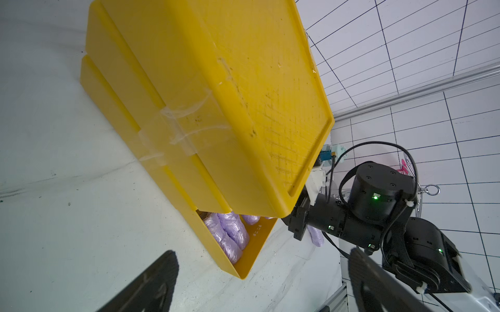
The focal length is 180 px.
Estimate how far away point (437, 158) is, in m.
0.628
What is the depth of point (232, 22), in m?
0.133
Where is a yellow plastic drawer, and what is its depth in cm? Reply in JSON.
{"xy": [237, 112], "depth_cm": 11.6}
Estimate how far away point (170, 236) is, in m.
0.279
